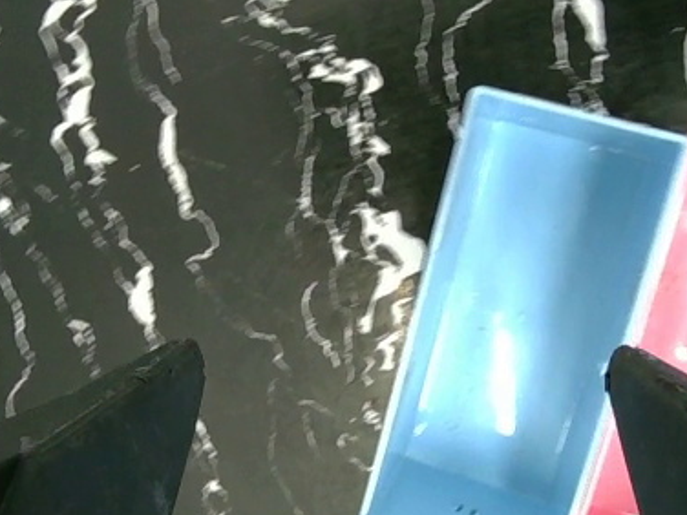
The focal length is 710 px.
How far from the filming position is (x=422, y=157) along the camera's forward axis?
0.317 metres

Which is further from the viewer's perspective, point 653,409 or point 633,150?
point 633,150

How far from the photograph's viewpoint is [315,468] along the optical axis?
343 mm

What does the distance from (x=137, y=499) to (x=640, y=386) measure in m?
0.090

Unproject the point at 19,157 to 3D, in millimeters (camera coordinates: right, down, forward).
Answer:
(-159, -49, 367)

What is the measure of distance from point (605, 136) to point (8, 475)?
231mm

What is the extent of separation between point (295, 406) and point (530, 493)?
11.7cm

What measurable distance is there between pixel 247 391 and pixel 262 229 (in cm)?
7.9

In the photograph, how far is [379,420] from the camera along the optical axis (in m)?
0.334

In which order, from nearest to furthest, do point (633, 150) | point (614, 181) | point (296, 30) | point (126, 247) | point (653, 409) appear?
point (653, 409), point (633, 150), point (614, 181), point (296, 30), point (126, 247)

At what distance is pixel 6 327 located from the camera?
377 millimetres

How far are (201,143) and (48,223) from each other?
0.090m

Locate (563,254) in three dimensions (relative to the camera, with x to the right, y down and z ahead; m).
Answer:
(0.096, -0.001, 0.303)

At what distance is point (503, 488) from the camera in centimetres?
31.6

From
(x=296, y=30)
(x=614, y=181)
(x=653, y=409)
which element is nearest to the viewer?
(x=653, y=409)

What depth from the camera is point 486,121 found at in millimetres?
277

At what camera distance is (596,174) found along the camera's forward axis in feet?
0.973

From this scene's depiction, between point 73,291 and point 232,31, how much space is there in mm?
149

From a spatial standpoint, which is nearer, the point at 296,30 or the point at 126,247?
the point at 296,30

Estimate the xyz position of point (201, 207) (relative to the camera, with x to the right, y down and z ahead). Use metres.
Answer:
(-0.066, -0.024, 0.345)

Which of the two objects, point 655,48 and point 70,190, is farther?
point 70,190

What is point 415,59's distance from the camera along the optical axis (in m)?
0.314

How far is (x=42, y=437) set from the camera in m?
0.095
